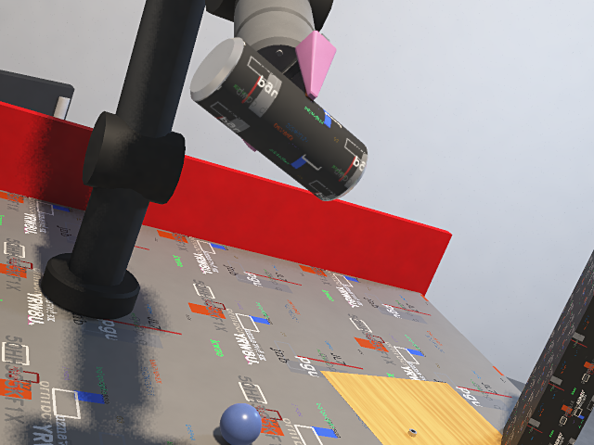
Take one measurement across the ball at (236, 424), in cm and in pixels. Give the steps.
Real size ≈ 4.1 cm
Edges: (220, 424), (261, 424)
Apparent size = 261 − 220 = 41 px
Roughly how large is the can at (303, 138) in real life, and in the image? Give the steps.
Real size ≈ 13.9 cm
Edges: (204, 59), (357, 181)
Apparent size = √((357 − 204)² + (181 − 59)²) = 196 px
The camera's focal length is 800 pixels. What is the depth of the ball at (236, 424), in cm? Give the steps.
Depth = focal length × real size ÷ apparent size = 800 × 4.1 ÷ 41 = 80.0 cm
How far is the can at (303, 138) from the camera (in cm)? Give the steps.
Depth = focal length × real size ÷ apparent size = 800 × 13.9 ÷ 196 = 56.7 cm
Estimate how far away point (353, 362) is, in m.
1.13
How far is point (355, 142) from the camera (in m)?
0.58
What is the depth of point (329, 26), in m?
3.31
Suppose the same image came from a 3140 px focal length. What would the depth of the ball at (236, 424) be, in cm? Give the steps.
Depth = focal length × real size ÷ apparent size = 3140 × 4.1 ÷ 41 = 314.0 cm
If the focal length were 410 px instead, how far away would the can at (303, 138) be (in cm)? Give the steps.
Depth = focal length × real size ÷ apparent size = 410 × 13.9 ÷ 196 = 29.1 cm
